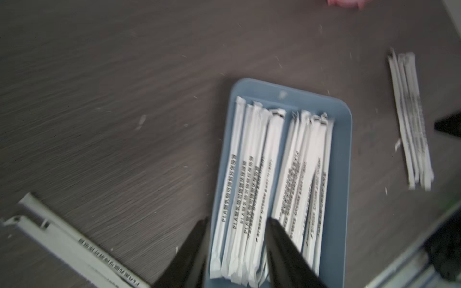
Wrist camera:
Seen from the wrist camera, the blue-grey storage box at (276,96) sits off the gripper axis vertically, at thirty-four millimetres up.
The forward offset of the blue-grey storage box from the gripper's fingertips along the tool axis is one hundred seventy-seven millimetres.
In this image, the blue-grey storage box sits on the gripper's right.
